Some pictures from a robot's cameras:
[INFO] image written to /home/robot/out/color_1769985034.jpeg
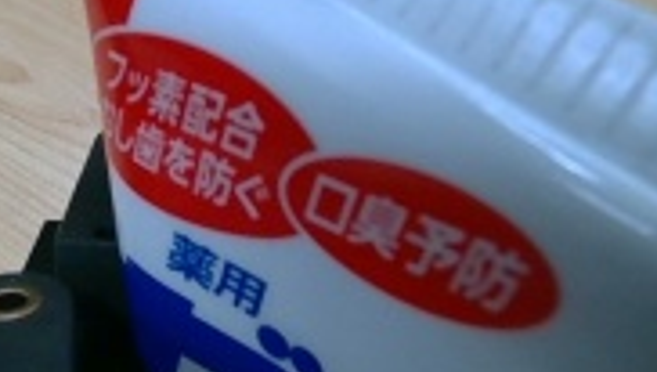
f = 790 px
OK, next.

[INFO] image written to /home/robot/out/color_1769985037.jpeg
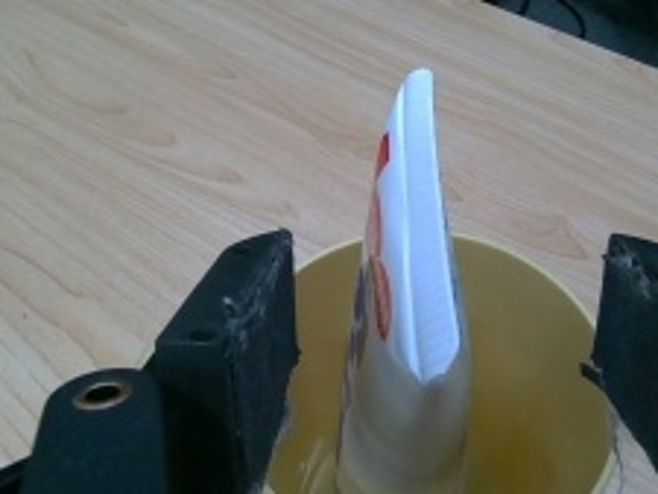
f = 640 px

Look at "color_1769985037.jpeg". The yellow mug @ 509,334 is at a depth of 17.3 cm.
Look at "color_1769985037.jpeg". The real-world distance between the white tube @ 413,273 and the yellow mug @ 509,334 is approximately 9.8 cm.
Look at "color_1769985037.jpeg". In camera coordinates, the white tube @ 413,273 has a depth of 8.5 cm.
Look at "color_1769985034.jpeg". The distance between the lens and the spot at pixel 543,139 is 4.9 cm.
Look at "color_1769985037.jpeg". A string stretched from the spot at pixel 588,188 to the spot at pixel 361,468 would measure 24.0 cm.
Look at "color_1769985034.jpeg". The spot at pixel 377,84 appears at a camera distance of 5.1 cm.
